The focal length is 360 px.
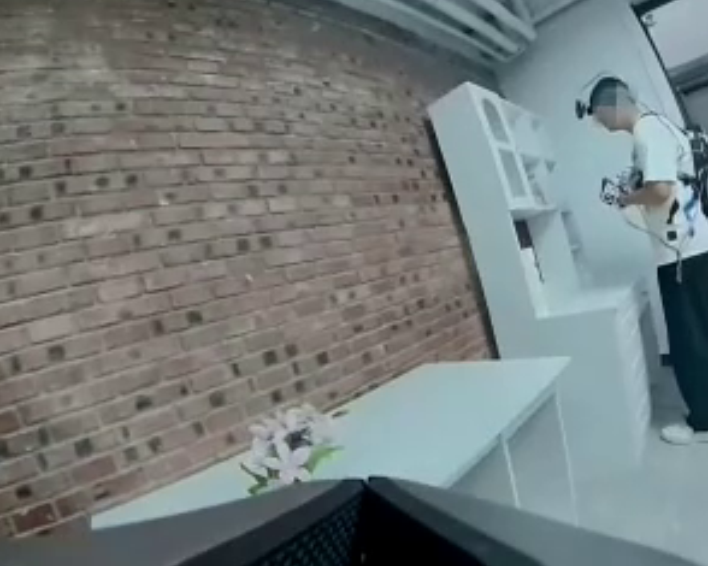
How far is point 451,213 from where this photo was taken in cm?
176.8

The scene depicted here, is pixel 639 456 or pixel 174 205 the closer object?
pixel 174 205

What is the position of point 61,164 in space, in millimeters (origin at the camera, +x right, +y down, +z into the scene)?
(-762, -315, 785)

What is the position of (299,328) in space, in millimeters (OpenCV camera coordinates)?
(-171, 143, 1127)

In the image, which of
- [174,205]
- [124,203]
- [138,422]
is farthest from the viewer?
[174,205]

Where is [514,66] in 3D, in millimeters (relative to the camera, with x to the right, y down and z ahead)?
(1210, -1676, 2430)

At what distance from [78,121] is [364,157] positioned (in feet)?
3.381

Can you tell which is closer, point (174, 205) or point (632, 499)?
point (174, 205)

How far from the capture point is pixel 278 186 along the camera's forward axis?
1.186m

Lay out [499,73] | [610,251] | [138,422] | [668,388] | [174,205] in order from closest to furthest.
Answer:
1. [138,422]
2. [174,205]
3. [668,388]
4. [610,251]
5. [499,73]

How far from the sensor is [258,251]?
1097 millimetres

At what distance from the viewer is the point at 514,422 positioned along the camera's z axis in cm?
71.4

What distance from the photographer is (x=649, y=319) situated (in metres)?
1.793

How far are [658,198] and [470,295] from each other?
36.90 inches

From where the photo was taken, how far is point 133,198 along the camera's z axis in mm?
894

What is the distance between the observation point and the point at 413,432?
785 millimetres

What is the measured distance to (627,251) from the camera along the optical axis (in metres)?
2.087

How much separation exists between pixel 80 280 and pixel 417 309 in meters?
1.171

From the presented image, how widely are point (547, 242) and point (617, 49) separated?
1.477 metres

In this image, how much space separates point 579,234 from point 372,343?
73.91 inches

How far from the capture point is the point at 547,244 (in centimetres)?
199.9

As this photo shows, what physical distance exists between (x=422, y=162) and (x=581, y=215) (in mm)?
1387

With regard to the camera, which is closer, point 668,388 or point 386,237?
point 386,237
